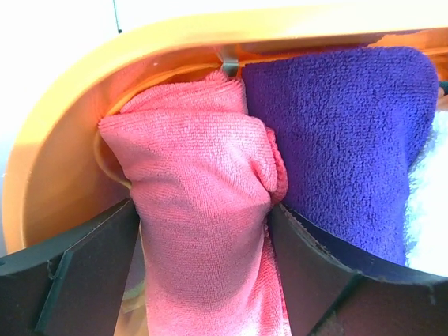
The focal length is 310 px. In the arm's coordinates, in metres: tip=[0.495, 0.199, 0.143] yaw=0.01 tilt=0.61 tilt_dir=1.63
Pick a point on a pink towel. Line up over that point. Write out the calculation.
Pink towel: at (193, 177)
Going straight down, the gripper lands at: (204, 208)
Offset right in the image: about -0.002 m
Offset up in the image: about 0.023 m
Image right, in the arm's axes = (cos(yaw), sin(yaw)) = (cos(0.01), sin(0.01)) = (1.000, 0.010)
Image up, in the arm's axes = (-sin(yaw), cos(yaw)) = (-0.010, 1.000)
Move = offset right * image right + offset up * image up = -0.002 * (1.000, 0.010) + 0.023 * (-0.010, 1.000) = (-0.002, 0.023) m
New position = tip + move = (0.495, 0.199) + (-0.002, 0.023) = (0.493, 0.222) m
Distance to move = sqrt((-0.002)^2 + 0.023^2) = 0.023 m
Lined up already (within 0.02 m)? 0.023 >= 0.02, so no
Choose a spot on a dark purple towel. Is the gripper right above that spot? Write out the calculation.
Dark purple towel: at (343, 130)
Going straight down, the gripper lands at: (204, 208)
Offset right in the image: about 0.055 m
Offset up in the image: about 0.040 m
Image right, in the arm's axes = (cos(yaw), sin(yaw)) = (cos(0.01), sin(0.01)) = (1.000, 0.010)
Image up, in the arm's axes = (-sin(yaw), cos(yaw)) = (-0.010, 1.000)
Move = offset right * image right + offset up * image up = 0.055 * (1.000, 0.010) + 0.040 * (-0.010, 1.000) = (0.055, 0.041) m
New position = tip + move = (0.495, 0.199) + (0.055, 0.041) = (0.550, 0.240) m
Distance to move = sqrt(0.055^2 + 0.041^2) = 0.069 m
Lined up (within 0.02 m)? 0.069 >= 0.02, so no
